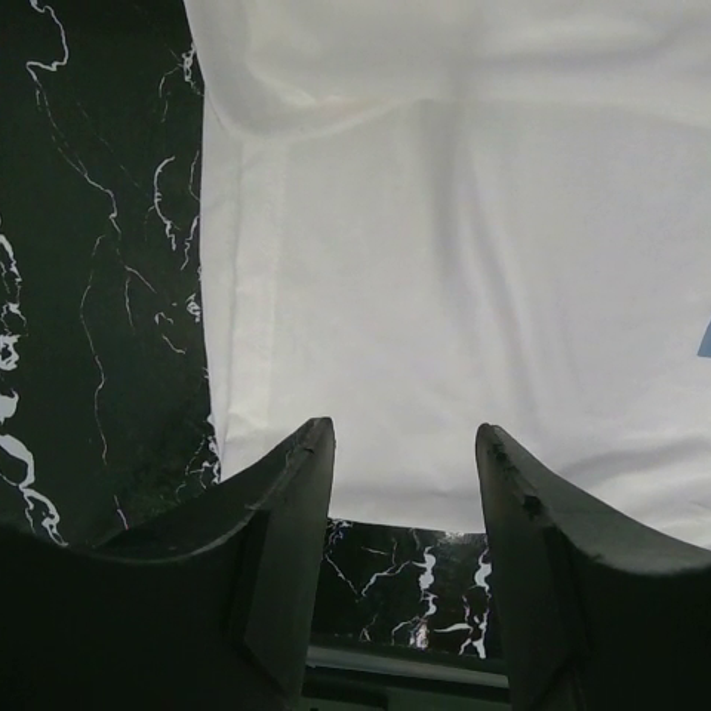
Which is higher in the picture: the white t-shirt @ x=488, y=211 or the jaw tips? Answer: In the picture, the white t-shirt @ x=488, y=211 appears higher than the jaw tips.
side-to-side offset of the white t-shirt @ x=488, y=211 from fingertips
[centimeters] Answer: 3.3 centimetres right, roughly.
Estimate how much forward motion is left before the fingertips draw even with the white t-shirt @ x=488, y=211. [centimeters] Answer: That'd be 12.2 centimetres.
